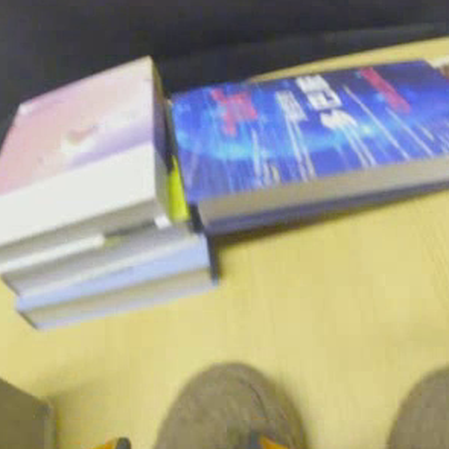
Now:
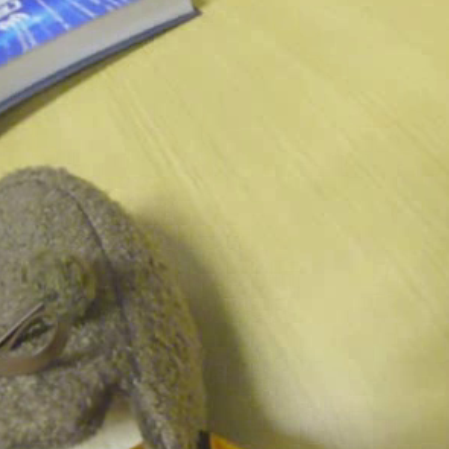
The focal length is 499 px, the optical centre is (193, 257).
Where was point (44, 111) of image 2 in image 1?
[347, 224]
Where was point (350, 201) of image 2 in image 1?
out of view
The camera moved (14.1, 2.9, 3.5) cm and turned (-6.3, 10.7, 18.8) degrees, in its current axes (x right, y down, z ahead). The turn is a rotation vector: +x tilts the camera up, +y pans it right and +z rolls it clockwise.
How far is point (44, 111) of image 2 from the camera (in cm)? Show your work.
In image 1: (347, 224)
Lens distortion: too large to triangulate
Depth by eye ~ 35.1 cm
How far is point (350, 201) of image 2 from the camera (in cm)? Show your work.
In image 1: out of view, so can't triangulate
Depth by eye ~ 23.5 cm
